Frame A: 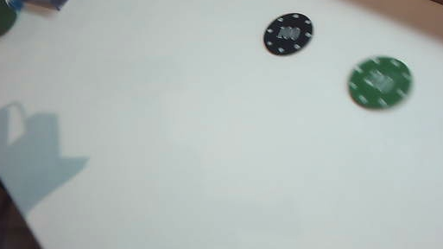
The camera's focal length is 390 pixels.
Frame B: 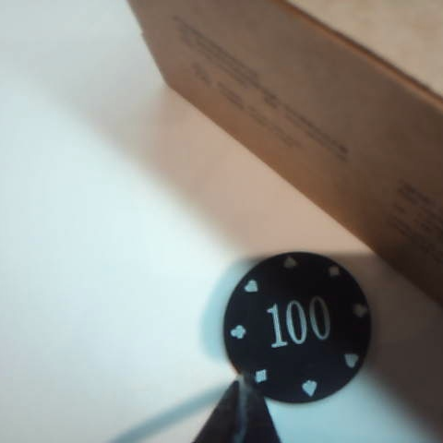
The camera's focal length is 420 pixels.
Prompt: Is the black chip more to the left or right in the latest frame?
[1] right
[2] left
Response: 1

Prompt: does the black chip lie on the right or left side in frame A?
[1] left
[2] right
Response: 2

